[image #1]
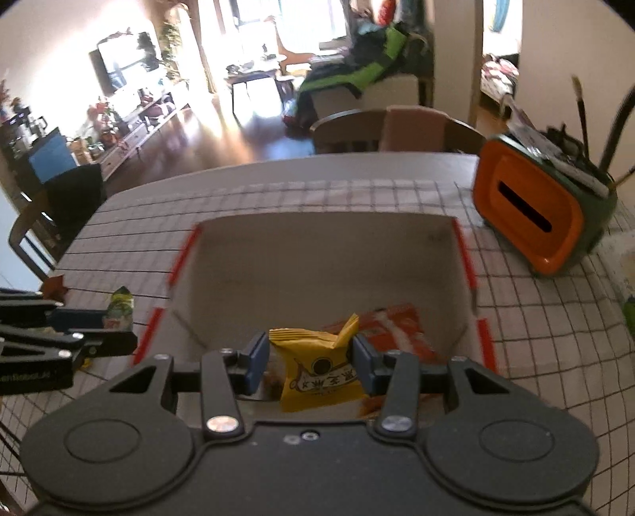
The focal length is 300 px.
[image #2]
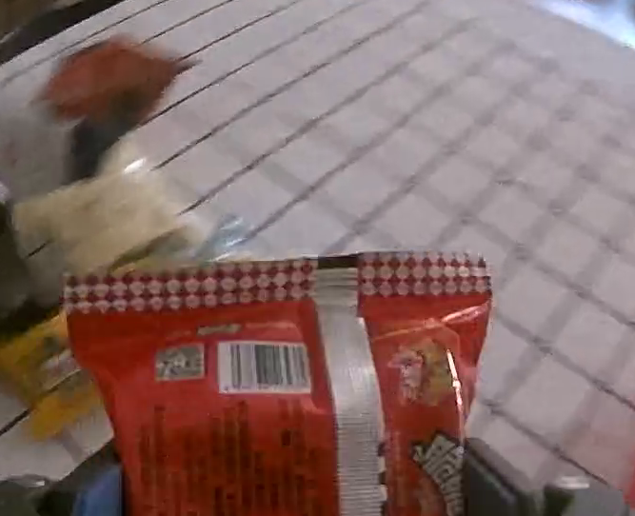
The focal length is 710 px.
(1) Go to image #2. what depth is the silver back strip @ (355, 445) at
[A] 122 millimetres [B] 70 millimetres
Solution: A
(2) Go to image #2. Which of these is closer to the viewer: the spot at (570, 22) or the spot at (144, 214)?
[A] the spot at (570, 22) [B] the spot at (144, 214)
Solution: B
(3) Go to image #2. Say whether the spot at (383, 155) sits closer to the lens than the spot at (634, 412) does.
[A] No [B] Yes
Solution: A
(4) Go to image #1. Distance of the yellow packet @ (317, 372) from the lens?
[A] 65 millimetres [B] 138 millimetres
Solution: B
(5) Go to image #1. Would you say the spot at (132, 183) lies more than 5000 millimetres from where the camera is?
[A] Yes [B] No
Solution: B
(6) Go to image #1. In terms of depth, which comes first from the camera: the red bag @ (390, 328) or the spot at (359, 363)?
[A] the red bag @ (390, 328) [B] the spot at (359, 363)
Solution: B
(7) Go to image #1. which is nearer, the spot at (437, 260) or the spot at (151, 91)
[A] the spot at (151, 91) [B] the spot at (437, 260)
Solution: B
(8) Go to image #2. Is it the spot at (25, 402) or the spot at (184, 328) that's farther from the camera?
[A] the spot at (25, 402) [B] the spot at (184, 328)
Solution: A
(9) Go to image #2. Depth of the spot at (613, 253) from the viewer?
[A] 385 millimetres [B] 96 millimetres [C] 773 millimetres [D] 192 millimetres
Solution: A
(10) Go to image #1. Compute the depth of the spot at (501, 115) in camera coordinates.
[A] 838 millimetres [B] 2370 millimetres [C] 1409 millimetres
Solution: B
